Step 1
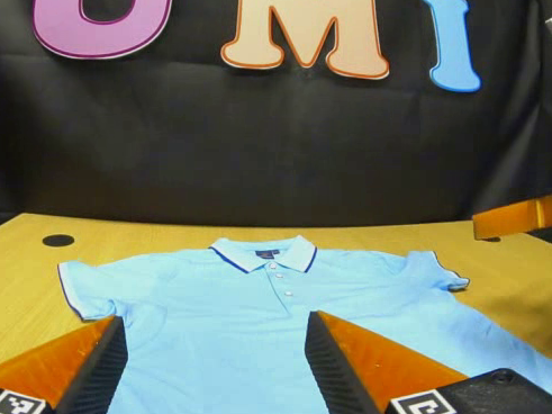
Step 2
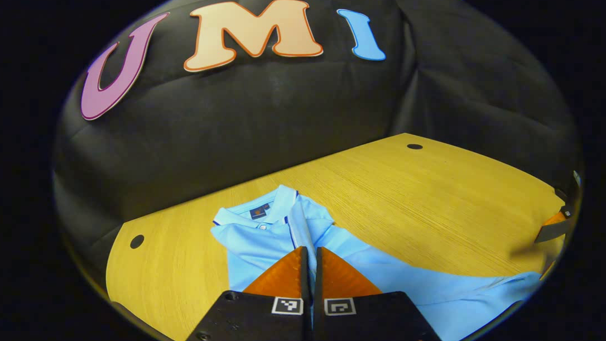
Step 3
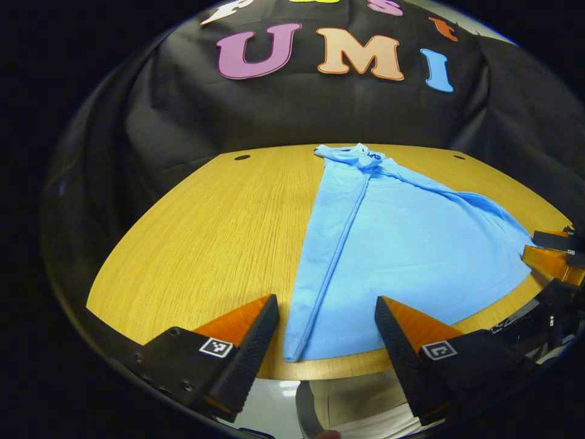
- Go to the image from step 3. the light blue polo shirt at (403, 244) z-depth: 0.189 m
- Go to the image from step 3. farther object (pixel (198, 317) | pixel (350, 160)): pixel (350, 160)
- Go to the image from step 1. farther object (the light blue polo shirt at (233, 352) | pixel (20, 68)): pixel (20, 68)
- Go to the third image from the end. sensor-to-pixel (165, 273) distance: 0.464 m
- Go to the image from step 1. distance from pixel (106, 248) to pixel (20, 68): 0.409 m
